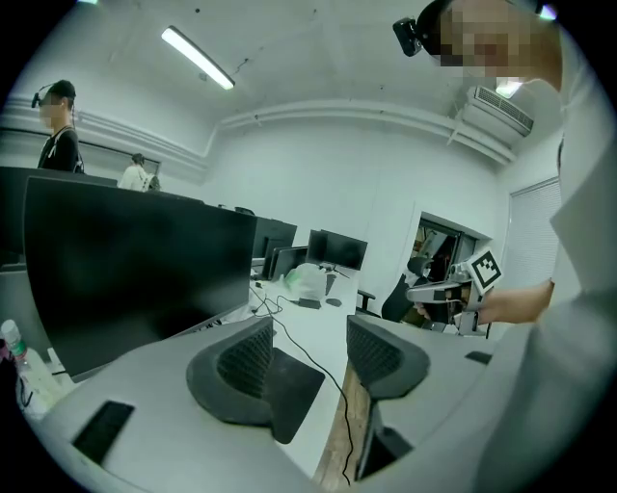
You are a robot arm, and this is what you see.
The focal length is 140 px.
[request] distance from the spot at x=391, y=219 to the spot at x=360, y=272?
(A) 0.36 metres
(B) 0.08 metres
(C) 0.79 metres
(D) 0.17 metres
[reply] (C) 0.79 metres
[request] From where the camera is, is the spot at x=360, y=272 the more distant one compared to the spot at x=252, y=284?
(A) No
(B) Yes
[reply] (B) Yes
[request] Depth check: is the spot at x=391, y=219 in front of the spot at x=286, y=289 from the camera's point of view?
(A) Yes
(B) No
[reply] (B) No
